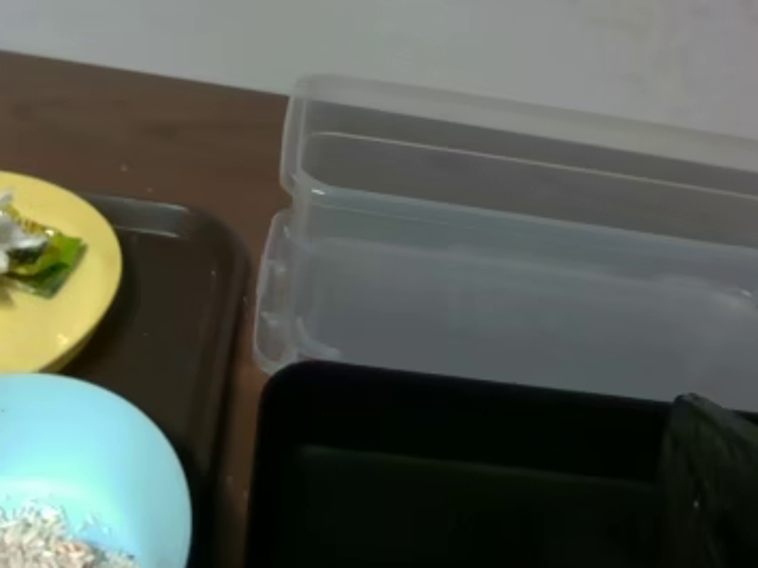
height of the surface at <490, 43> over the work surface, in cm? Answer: 7.3 centimetres
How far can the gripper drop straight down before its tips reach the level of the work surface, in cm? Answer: 16.1 centimetres
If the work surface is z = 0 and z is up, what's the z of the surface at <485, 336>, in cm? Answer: 2.7 centimetres
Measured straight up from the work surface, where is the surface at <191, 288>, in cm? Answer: 0.0 centimetres
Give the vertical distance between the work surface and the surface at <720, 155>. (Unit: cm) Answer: 9.0 centimetres
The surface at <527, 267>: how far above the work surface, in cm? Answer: 7.7 centimetres
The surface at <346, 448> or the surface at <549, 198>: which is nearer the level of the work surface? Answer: the surface at <346, 448>
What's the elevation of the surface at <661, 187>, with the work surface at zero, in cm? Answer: 6.7 centimetres
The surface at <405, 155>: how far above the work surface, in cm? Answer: 6.4 centimetres
